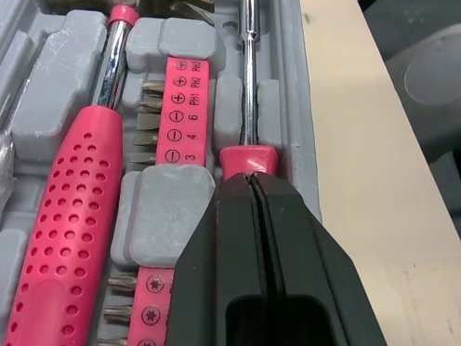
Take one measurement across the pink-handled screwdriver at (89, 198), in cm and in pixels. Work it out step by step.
True size ≈ 2.2 cm
Edges: (46, 187), (116, 206)
Size in pixels = √((116 − 46)² + (206 − 187)²) = 73 px
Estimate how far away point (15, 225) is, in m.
0.107
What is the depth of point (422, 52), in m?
0.283
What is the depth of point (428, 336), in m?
0.107
